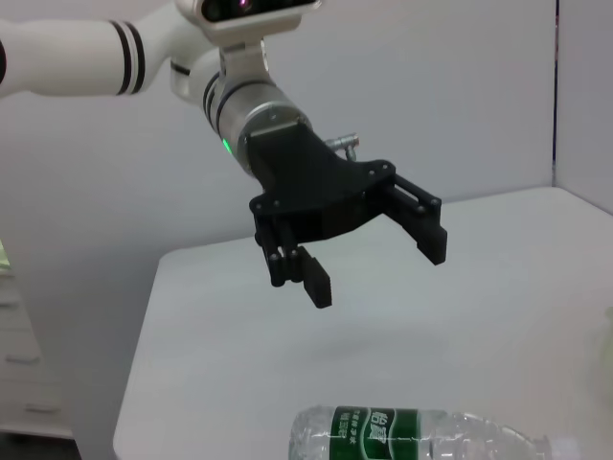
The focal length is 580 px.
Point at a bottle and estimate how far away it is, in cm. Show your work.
Location: (422, 435)
Edge pixels: (290, 432), (520, 432)
Size in the image = 520 − 290 = 230 px
True size ≈ 14.3 cm
Depth = focal length × true size ÷ size in the image = 580 × 14.3 ÷ 230 = 36.1 cm
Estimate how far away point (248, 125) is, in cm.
39.1
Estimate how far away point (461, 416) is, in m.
0.369
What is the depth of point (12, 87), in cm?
43.5
